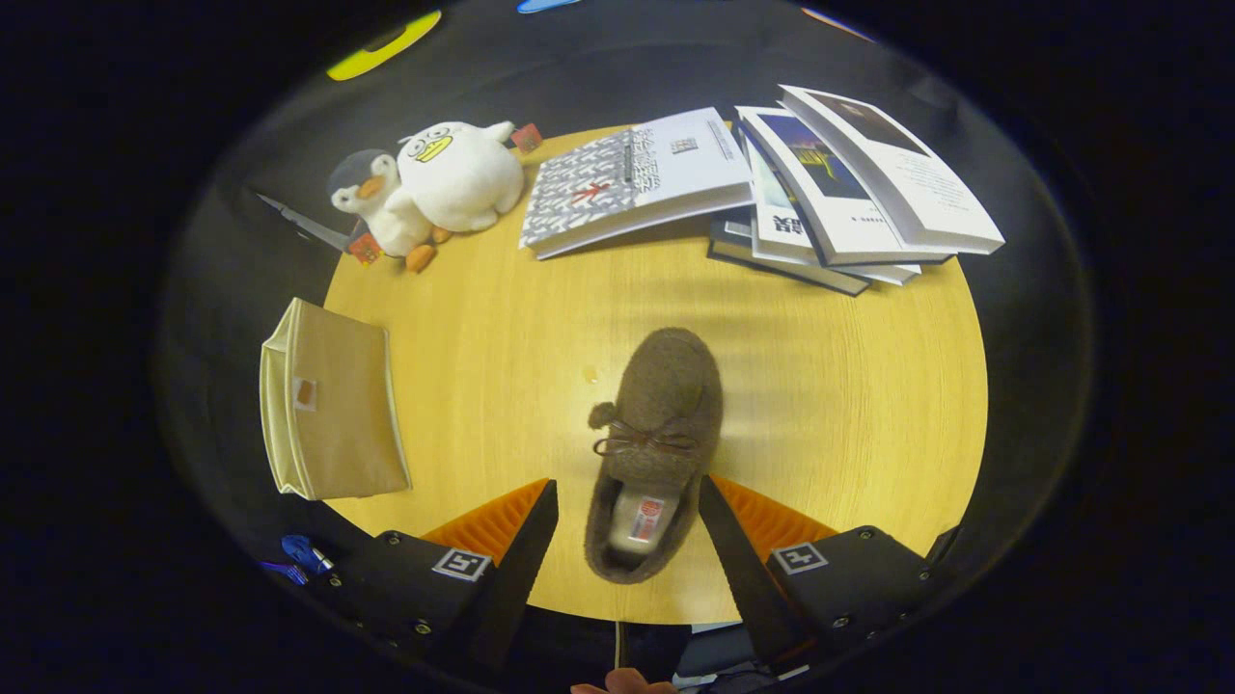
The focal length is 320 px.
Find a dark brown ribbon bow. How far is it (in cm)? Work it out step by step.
Pixel: (628, 440)
Endpoints: (605, 437), (692, 437)
Apparent span = 692 - 605 = 87 px
True span ≈ 6.3 cm
Distance = focal length · true span / apparent span = 320 · 6.3 / 87 = 23.2 cm
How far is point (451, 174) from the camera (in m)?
0.267
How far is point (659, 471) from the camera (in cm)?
20.8
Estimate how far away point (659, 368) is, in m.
0.225
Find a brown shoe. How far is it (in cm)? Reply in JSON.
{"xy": [662, 417], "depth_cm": 21.4}
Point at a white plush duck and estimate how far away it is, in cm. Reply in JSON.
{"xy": [460, 172], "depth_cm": 27.0}
